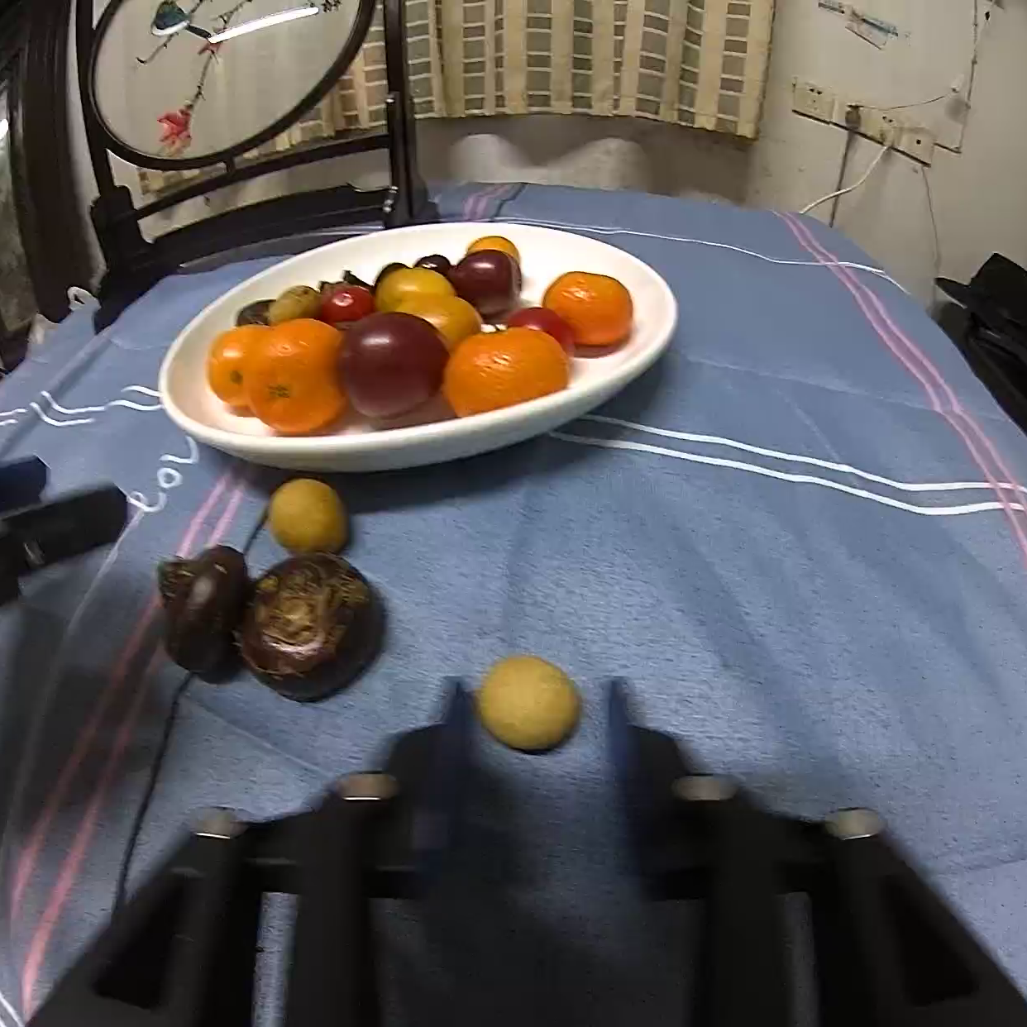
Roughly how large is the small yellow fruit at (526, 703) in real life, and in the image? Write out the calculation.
Physical span ≈ 2.5 cm
Endpoints: (481, 678), (575, 730)
Span in pixels = √((575 - 481)² + (730 - 678)²) = 107 px
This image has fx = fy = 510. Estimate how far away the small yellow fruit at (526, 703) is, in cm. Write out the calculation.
Distance = focal length · physical span / span in pixels = 510 · 2.5 / 107 = 11.9 cm
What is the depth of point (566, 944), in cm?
8.9
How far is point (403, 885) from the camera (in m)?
0.064
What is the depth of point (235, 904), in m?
0.051
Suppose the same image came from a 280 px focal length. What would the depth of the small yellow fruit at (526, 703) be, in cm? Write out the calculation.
Distance = focal length · physical span / span in pixels = 280 · 2.5 / 107 = 6.5 cm
